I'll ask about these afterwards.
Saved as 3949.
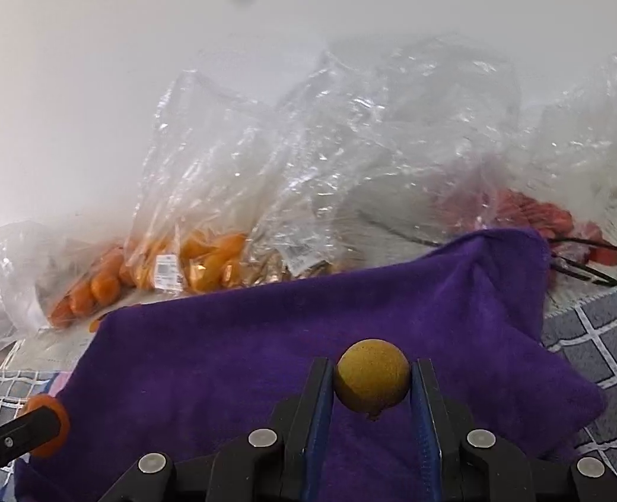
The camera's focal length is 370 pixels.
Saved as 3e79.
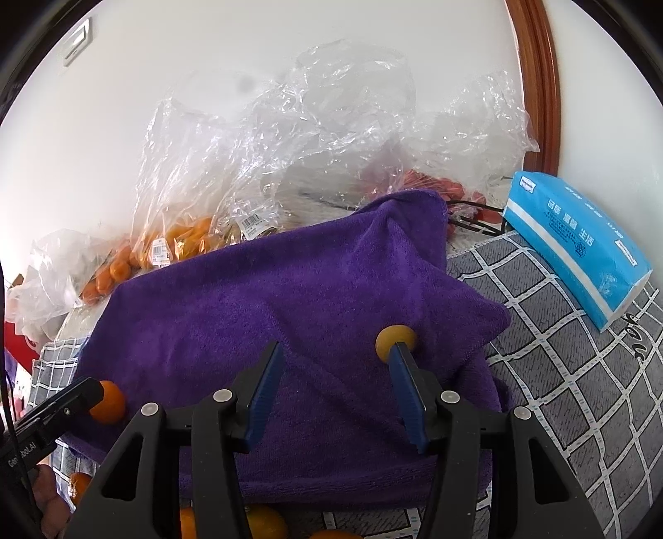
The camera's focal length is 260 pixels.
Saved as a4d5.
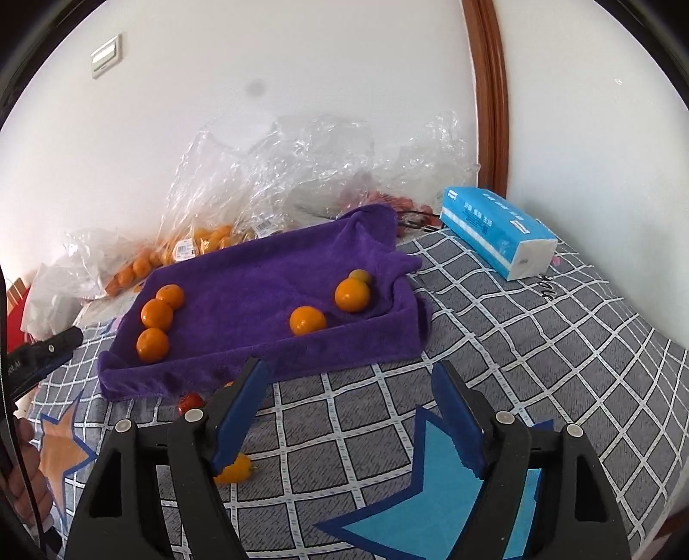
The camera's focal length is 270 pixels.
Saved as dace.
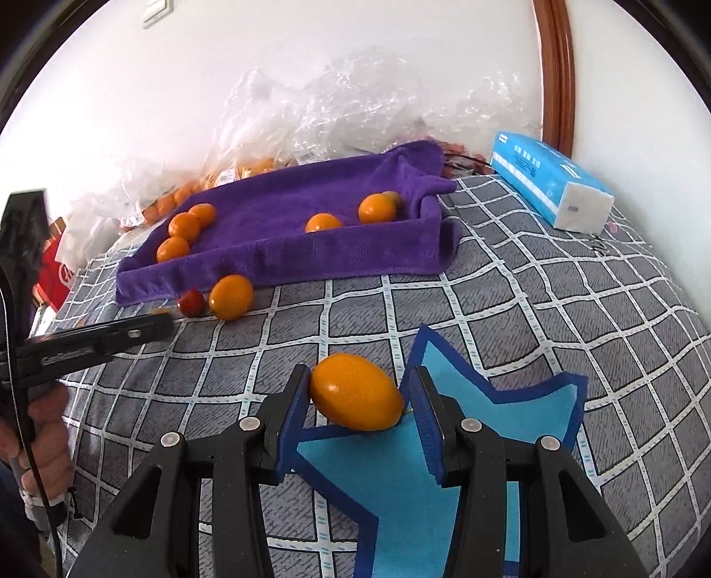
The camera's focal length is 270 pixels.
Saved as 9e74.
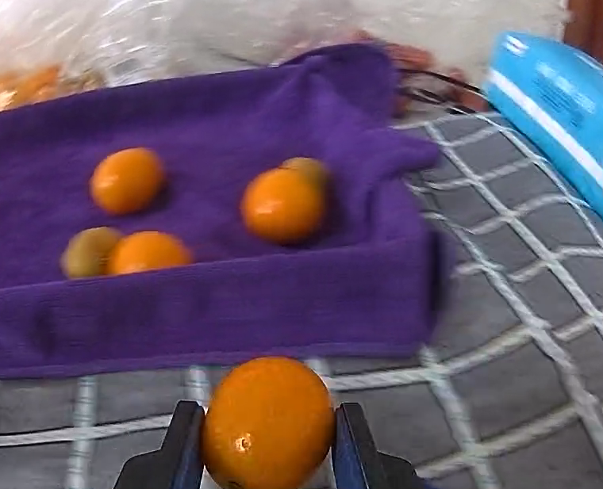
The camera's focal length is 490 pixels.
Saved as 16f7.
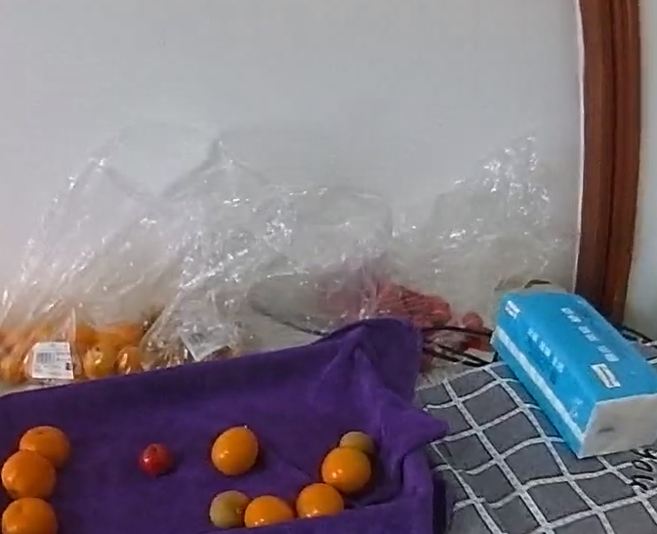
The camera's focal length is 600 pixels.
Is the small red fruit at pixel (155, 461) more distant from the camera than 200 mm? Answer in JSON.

{"estimate": true}

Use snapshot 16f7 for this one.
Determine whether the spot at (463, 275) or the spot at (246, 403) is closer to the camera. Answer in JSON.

{"estimate": "spot at (246, 403)"}

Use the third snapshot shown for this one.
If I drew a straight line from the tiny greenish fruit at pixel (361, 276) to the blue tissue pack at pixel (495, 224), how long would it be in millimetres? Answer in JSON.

{"estimate_mm": 166}

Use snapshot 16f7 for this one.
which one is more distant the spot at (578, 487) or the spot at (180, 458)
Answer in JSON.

{"estimate": "spot at (180, 458)"}

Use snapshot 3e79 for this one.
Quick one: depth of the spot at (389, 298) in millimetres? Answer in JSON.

{"estimate_mm": 185}

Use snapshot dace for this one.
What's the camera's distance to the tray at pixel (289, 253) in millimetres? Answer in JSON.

{"estimate_mm": 196}

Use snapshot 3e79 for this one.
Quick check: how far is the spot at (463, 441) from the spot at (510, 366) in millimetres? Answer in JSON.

{"estimate_mm": 99}

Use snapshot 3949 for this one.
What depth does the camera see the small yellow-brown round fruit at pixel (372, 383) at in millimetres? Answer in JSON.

{"estimate_mm": 106}

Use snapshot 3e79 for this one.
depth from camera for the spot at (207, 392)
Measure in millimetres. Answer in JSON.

{"estimate_mm": 153}

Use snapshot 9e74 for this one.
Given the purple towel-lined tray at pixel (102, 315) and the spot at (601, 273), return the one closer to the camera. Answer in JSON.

{"estimate": "purple towel-lined tray at pixel (102, 315)"}

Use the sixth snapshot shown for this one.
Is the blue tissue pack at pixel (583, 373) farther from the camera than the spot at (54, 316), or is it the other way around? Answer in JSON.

{"estimate": "spot at (54, 316)"}

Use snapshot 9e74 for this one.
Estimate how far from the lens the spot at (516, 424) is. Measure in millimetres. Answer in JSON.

{"estimate_mm": 143}

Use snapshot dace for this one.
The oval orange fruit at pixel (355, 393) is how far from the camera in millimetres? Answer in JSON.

{"estimate_mm": 99}

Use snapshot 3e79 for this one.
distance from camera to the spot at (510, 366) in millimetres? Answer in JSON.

{"estimate_mm": 123}

